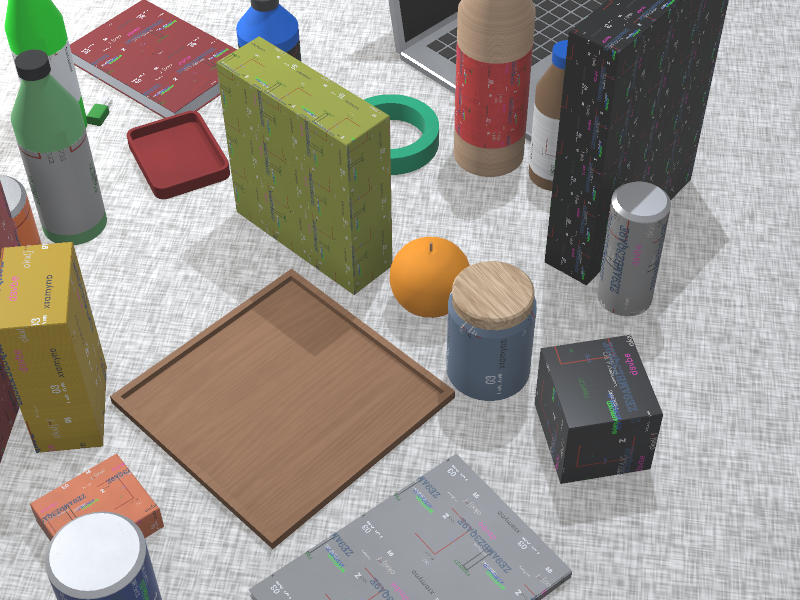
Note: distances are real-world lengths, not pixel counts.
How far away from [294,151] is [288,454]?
0.278 m

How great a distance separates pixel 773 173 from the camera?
4.605 ft

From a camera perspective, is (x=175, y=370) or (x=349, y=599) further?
(x=175, y=370)

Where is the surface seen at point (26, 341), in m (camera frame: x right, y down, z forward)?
(-0.299, 0.033, 1.057)

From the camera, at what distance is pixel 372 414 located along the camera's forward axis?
46.81 inches

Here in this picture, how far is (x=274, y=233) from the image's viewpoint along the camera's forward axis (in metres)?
1.336

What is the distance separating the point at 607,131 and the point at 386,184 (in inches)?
8.36

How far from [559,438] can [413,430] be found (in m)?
0.136

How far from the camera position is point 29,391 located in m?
1.103

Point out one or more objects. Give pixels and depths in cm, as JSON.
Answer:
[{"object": "bottle", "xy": [56, 154], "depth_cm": 125.1}]

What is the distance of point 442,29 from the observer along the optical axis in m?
1.558

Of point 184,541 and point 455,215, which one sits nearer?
point 184,541

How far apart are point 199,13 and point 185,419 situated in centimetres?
61.9

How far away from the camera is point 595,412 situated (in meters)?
1.092

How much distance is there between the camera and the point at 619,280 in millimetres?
1232

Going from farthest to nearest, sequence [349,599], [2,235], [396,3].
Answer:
[396,3] → [2,235] → [349,599]

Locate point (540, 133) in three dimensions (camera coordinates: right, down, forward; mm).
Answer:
(143, -169, 1342)

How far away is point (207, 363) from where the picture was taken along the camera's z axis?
1230 mm
